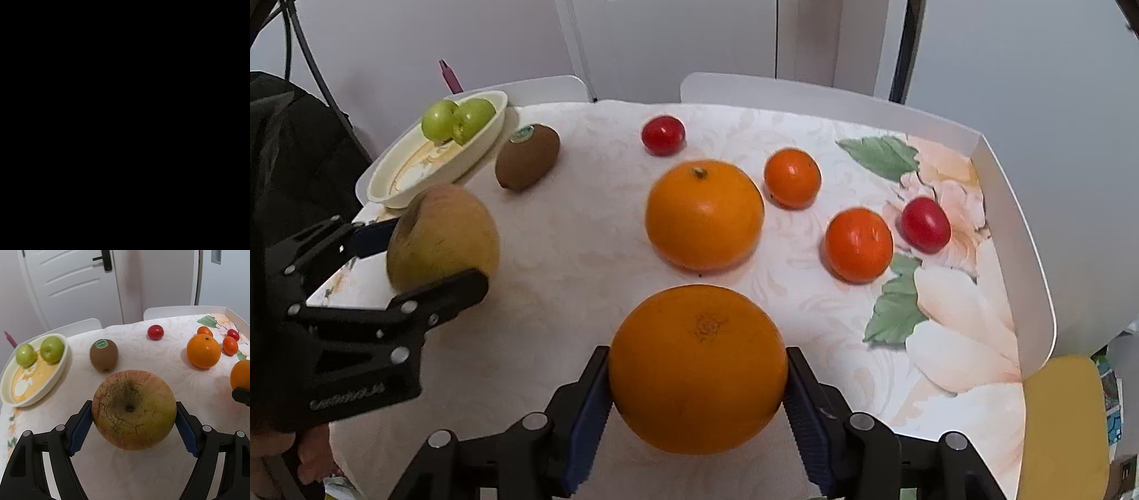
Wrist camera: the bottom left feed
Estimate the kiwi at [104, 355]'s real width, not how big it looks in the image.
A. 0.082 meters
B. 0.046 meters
B. 0.046 meters
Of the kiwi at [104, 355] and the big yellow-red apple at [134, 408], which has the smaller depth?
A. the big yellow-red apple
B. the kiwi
A. the big yellow-red apple
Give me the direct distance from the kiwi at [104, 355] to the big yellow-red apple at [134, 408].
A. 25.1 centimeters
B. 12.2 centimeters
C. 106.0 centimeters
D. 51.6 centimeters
B. 12.2 centimeters
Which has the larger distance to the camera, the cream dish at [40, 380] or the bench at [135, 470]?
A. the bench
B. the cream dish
B. the cream dish
